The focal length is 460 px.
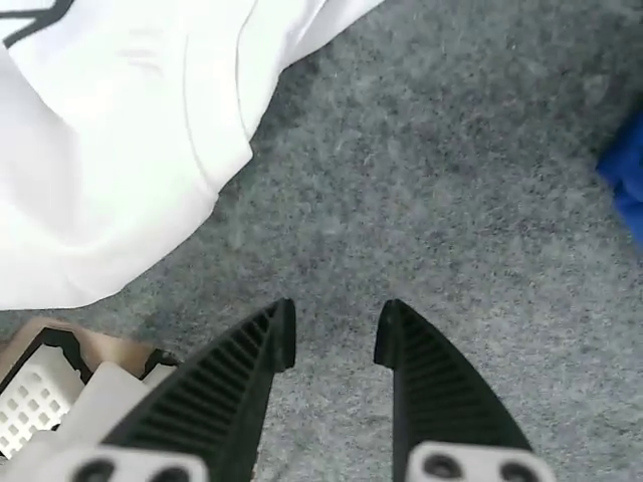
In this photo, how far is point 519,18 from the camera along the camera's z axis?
0.526ft

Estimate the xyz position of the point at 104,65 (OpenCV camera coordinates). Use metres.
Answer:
(-0.076, -0.062, 0.165)

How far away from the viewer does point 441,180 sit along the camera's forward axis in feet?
0.606

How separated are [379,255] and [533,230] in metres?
0.066

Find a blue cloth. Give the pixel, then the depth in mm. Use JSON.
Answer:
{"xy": [627, 182], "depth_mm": 165}

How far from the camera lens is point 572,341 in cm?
21.8

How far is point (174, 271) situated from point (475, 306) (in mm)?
138

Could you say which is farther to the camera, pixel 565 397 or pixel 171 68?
pixel 565 397

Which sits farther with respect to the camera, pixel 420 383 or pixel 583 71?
pixel 583 71

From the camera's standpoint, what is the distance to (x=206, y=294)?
0.685ft

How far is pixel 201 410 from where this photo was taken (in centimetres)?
8.9

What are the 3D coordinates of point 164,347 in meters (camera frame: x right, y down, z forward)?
(-0.074, 0.053, 0.221)

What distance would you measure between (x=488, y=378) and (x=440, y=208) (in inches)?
3.79

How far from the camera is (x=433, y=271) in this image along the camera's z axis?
0.202 metres

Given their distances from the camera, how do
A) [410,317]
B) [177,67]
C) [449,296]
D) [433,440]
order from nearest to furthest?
[433,440] → [410,317] → [177,67] → [449,296]

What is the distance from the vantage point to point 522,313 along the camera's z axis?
0.693 ft

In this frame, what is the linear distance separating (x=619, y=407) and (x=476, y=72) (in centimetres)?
19.0

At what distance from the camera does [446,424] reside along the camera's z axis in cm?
8.5
